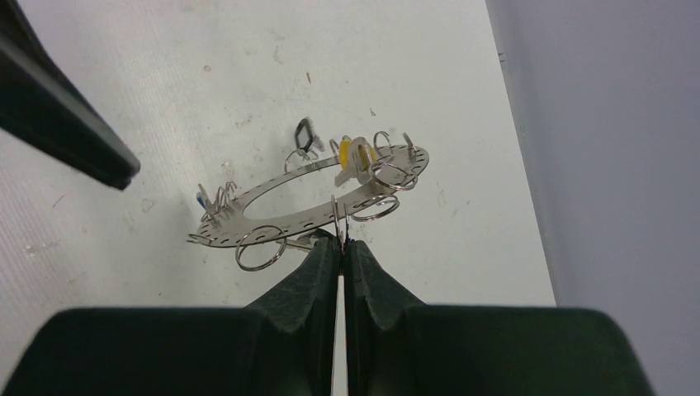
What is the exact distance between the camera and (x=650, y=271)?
54.6 cm

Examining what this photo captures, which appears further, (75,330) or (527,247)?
(527,247)

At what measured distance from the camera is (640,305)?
57.5cm

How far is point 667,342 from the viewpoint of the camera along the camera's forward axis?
56.2 centimetres

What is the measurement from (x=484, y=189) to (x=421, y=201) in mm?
137

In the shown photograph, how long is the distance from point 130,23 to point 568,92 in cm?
59.3

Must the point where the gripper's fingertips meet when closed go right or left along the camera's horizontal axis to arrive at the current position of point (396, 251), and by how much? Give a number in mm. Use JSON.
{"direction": "right", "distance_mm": 67}

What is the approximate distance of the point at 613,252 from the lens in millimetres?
582

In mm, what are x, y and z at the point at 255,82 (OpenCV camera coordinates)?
(-96, -121, 374)

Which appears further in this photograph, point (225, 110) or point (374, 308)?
point (225, 110)

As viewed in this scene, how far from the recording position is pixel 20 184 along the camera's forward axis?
10.84 inches

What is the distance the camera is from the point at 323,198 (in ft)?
1.356

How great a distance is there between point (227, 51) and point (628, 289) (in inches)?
27.29

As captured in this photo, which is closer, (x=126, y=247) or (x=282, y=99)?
(x=126, y=247)

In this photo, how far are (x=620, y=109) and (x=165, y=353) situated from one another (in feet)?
2.106

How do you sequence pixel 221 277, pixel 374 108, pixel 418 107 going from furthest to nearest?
1. pixel 418 107
2. pixel 374 108
3. pixel 221 277

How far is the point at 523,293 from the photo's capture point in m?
0.609

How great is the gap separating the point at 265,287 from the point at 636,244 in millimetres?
562

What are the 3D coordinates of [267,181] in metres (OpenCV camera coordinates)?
(-0.084, -0.017, 0.379)

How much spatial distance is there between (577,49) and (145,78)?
1.886 feet

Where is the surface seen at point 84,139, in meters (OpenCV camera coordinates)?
(-0.045, -0.010, 0.061)

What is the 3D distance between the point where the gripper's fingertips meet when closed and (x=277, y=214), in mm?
246

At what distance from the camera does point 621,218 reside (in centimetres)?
55.4

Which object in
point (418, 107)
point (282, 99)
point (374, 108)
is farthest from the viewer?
point (418, 107)

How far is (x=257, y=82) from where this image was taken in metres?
0.376

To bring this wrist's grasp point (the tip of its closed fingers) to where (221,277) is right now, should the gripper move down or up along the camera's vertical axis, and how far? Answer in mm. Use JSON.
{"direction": "down", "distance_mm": 61}

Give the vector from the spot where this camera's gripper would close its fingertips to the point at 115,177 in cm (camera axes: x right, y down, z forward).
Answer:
(-4.1, -2.2, -8.1)
